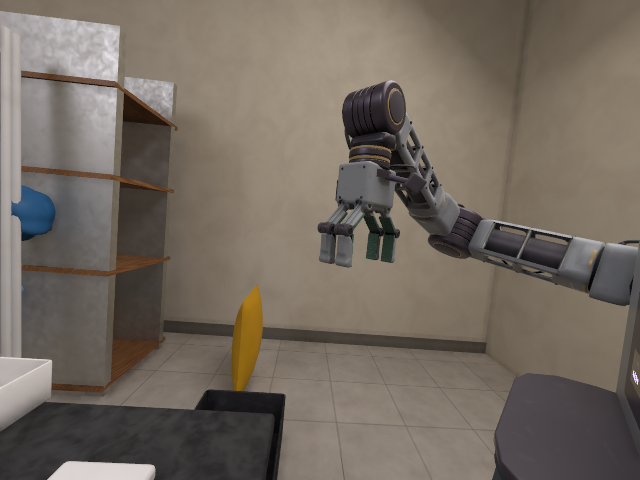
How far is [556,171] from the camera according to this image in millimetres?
2262

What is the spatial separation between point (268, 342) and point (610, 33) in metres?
3.696

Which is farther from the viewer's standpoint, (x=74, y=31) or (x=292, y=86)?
(x=292, y=86)

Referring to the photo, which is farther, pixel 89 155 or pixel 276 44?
pixel 276 44

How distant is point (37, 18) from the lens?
1.585 metres

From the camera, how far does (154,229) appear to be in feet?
7.628

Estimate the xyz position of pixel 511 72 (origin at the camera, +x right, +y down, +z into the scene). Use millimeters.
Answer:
(1958, -1713, 2763)

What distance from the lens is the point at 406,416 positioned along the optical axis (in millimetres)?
1816

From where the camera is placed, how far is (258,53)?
8.645ft

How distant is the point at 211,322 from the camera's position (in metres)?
2.781

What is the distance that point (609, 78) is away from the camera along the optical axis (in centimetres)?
191.1

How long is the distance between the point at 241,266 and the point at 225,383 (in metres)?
1.103

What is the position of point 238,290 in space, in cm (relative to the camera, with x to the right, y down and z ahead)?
(-83.6, 51.8, 277.3)

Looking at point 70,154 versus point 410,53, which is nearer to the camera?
point 70,154

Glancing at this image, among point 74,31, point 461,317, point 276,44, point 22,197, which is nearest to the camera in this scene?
point 22,197

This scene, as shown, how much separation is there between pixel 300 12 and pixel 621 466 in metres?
3.429

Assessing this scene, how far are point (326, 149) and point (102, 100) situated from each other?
1.761m

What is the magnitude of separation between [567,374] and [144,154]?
12.361ft

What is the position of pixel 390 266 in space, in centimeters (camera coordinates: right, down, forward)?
(73.9, 27.8, 283.2)

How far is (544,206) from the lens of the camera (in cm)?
234.8

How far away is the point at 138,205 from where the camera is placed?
7.566ft

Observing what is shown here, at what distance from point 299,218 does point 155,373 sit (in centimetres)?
175.7

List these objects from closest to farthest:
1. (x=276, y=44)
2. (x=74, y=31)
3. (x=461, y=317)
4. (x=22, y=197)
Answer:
(x=22, y=197) → (x=74, y=31) → (x=276, y=44) → (x=461, y=317)
